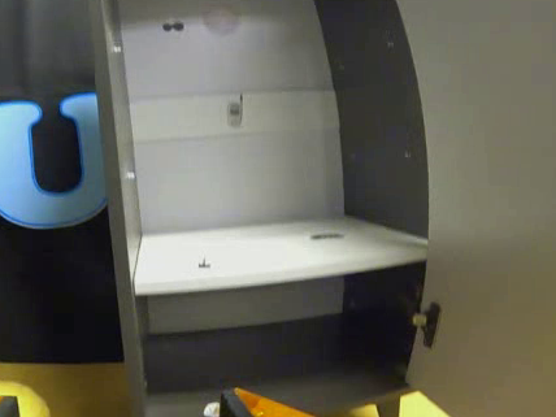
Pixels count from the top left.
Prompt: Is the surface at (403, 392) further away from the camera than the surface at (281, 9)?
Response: No.

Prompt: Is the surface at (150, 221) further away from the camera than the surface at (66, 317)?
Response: No.

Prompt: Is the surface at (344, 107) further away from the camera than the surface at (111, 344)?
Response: No.

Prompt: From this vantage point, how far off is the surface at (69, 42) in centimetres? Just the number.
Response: 73.8

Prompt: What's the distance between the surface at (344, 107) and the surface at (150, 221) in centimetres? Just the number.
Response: 40.0

